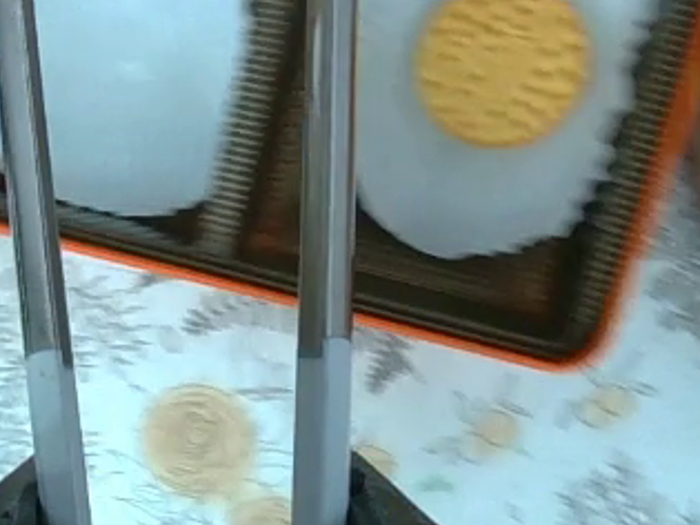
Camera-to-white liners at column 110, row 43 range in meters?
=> It's 0.302 meters away.
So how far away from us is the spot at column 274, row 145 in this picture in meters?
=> The depth is 0.297 meters.
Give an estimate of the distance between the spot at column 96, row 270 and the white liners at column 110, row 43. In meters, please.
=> Roughly 0.074 meters in a straight line.
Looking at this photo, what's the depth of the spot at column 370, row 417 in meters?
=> About 0.317 meters.
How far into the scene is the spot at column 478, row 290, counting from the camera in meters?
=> Estimated at 0.302 meters.
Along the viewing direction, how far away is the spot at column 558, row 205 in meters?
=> I'd estimate 0.292 meters.
